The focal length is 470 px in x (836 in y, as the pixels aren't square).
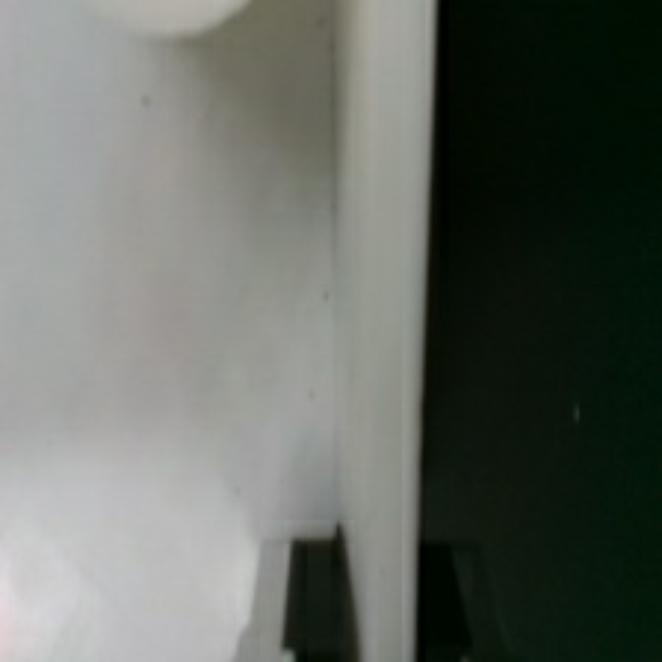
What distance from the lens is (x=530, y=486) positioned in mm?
101

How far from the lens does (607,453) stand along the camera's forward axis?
0.10 metres

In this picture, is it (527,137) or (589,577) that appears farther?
(589,577)

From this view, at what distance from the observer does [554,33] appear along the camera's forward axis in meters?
0.08

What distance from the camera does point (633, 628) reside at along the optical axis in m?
0.12

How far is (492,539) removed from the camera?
10.3 cm

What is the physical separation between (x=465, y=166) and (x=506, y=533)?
0.155 ft

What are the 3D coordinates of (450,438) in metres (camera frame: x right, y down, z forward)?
(0.024, 0.013, 0.097)

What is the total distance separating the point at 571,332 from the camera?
0.10 meters

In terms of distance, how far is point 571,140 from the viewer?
0.09 m

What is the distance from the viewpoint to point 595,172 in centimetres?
8.9

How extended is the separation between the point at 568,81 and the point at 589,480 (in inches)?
1.95

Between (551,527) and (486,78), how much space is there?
2.29 inches

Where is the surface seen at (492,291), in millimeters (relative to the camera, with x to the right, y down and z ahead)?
(30, -4, 91)

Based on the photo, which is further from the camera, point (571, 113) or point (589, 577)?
point (589, 577)

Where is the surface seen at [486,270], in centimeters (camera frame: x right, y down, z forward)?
(2.9, -0.6, 9.0)

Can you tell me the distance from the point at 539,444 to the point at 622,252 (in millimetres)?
27

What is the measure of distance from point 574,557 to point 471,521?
0.087ft

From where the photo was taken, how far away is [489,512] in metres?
0.10

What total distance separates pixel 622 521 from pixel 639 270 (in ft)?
0.11
